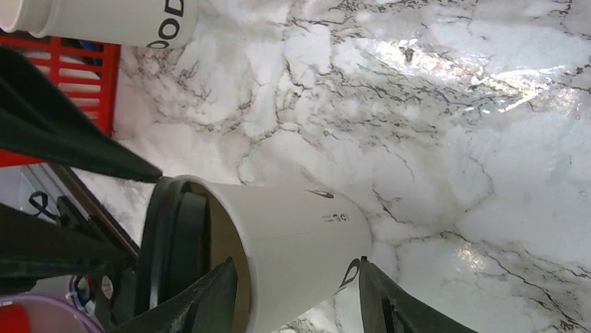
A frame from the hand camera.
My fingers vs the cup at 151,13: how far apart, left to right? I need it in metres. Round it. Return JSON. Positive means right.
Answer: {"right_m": -0.12}
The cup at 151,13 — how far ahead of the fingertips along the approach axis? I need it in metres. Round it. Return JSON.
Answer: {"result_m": 0.24}
